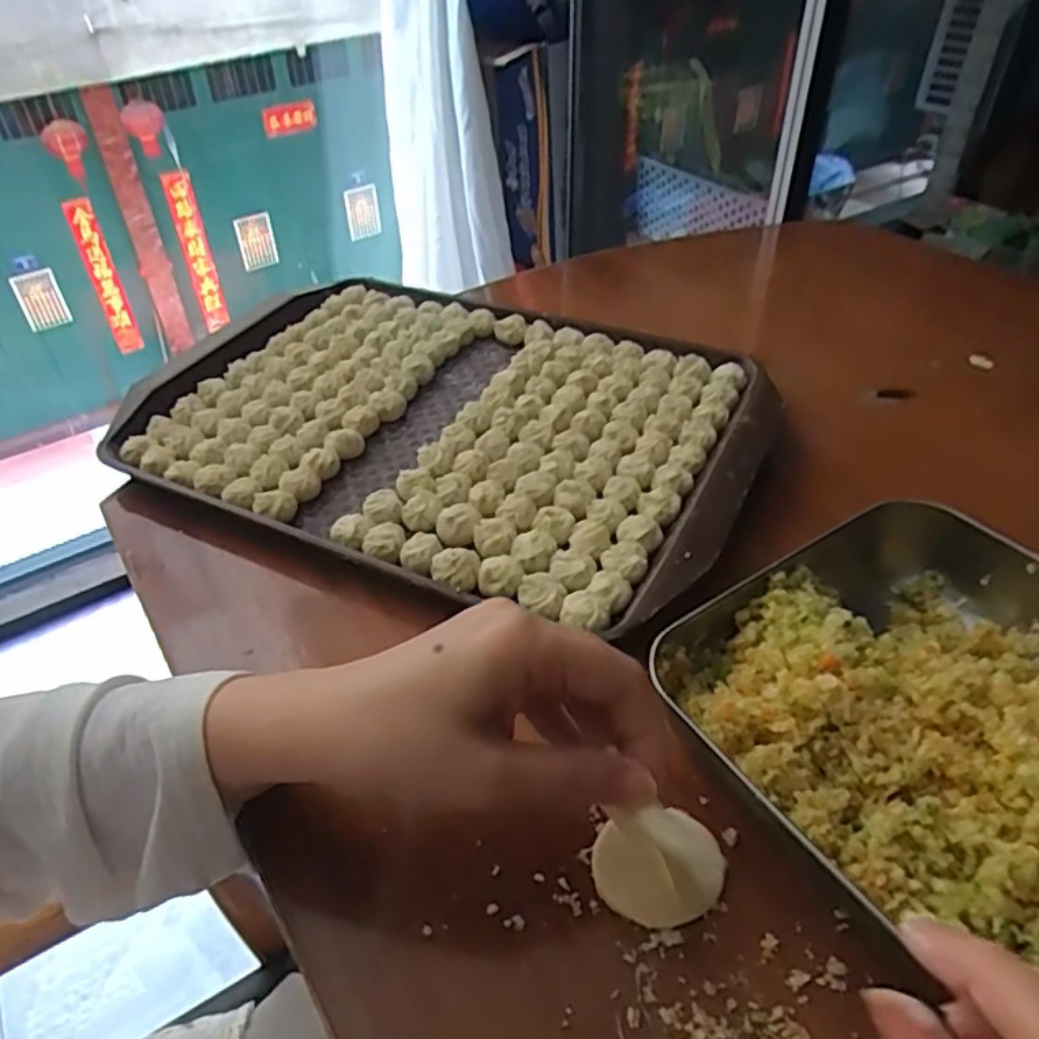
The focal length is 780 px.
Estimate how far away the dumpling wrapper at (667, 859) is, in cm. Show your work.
Opposite edges: (591, 866), (727, 866)
Real size: about 5.4 cm
Size in pixels = 727 - 591 = 136 px
Distance = focal length * real size / size in pixels = 780 * 5.4 / 136 = 31.0 cm
